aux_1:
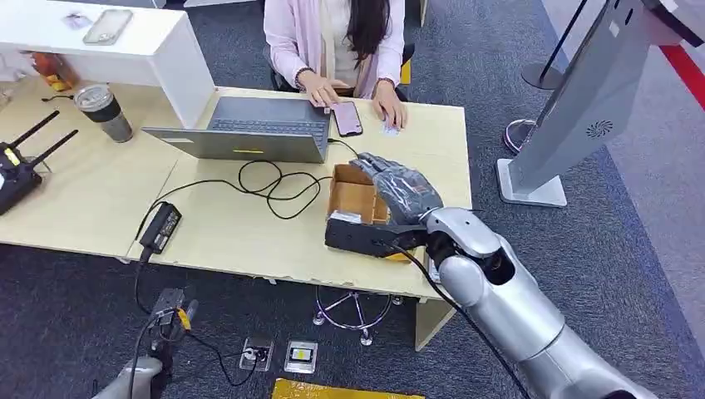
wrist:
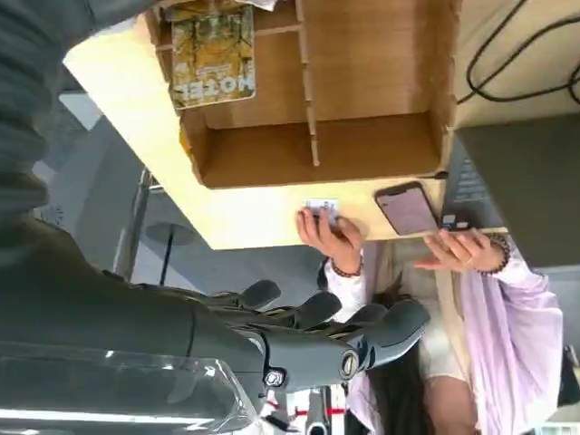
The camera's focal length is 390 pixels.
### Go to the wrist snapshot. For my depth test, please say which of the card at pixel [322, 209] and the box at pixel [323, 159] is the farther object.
card

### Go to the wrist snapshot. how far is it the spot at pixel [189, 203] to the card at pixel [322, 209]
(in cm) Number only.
20.6

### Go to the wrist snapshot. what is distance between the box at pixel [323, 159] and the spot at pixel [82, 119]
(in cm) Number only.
148.1

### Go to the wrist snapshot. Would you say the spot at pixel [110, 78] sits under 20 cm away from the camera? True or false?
False.

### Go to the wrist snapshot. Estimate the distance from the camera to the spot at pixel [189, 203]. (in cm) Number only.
61.5

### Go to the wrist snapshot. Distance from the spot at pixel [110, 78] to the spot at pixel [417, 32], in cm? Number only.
30.1

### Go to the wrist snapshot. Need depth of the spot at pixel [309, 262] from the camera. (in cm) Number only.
279.1

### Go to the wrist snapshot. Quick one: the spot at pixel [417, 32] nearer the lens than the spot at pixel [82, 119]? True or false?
True.

